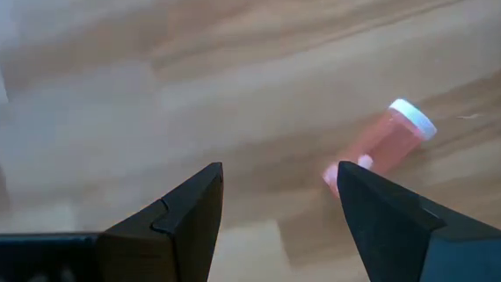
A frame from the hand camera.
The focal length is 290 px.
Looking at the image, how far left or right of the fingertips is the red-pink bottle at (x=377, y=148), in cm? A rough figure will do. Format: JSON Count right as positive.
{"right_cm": 6}
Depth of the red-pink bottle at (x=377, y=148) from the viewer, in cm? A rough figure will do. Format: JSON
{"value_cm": 17}
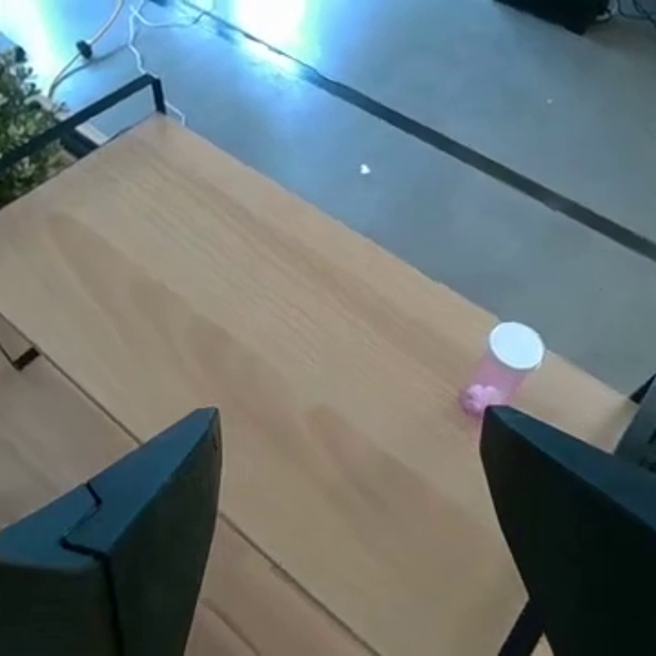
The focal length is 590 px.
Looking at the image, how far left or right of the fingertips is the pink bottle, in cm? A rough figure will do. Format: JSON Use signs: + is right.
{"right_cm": 8}
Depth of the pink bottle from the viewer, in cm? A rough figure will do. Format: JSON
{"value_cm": 29}
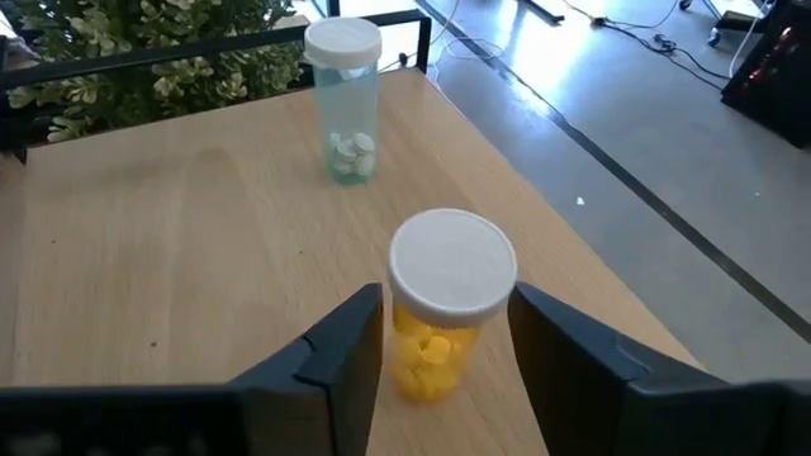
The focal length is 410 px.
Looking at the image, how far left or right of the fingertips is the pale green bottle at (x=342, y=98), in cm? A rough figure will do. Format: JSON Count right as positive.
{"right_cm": -4}
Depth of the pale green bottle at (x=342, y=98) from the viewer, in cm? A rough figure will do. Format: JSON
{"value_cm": 15}
